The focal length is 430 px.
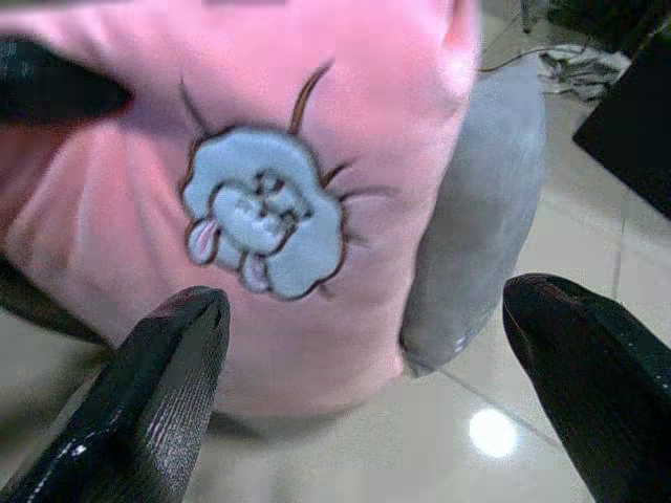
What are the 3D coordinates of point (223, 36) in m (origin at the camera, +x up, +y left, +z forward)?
(0.070, 0.036, 0.144)

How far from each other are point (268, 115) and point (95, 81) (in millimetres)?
67

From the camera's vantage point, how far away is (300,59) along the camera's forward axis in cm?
14.4

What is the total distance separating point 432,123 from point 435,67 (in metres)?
0.02

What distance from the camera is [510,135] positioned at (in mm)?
447

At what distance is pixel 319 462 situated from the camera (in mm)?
532

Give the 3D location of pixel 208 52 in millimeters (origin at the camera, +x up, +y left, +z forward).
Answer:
(65, 42, 144)

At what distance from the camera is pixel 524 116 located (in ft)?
1.53

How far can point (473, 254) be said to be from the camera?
1.666ft

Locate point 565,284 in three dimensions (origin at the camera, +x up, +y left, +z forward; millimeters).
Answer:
(-8, -49, 88)

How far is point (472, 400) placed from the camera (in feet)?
2.05

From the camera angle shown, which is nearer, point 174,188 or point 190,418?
point 190,418

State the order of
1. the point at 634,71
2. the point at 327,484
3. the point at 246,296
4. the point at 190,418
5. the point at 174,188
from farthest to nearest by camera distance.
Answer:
the point at 634,71, the point at 327,484, the point at 246,296, the point at 174,188, the point at 190,418

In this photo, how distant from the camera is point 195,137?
0.16 m

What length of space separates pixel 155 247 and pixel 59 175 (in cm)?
4.9

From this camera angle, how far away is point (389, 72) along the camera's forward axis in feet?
0.48

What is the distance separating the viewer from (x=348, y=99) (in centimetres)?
14.7

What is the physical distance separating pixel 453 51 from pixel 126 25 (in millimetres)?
115

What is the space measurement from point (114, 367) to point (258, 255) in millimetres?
119

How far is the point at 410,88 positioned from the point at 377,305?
0.12m

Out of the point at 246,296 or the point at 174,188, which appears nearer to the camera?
the point at 174,188

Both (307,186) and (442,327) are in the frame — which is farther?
(442,327)

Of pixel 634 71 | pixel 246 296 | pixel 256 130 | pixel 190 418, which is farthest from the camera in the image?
pixel 634 71
